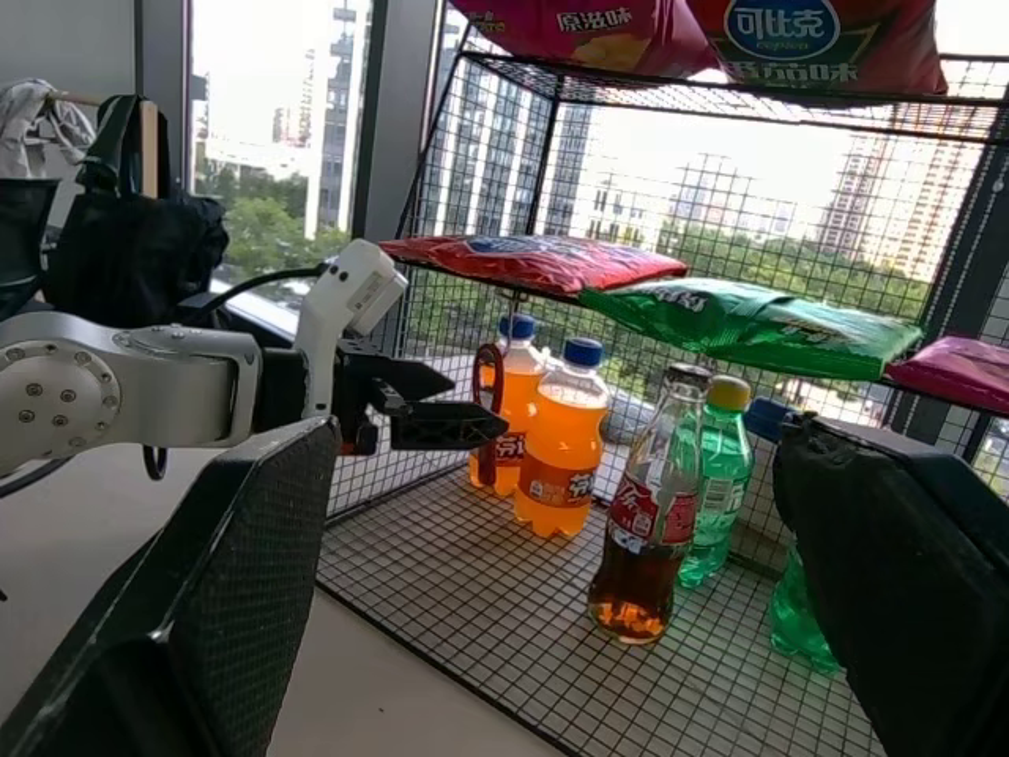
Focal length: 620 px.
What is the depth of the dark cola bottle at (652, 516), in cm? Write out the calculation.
True size ~ 16.4 cm
Edge pixels: (621, 639), (686, 384)
Size in pixels = sqrt((686 - 621)**2 + (639 - 384)**2) = 263 px
Distance from the camera = focal length * true size / size in pixels = 620 * 16.4 / 263 = 38.7 cm
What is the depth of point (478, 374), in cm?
42.9
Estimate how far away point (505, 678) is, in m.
0.340
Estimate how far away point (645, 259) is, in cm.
48.0
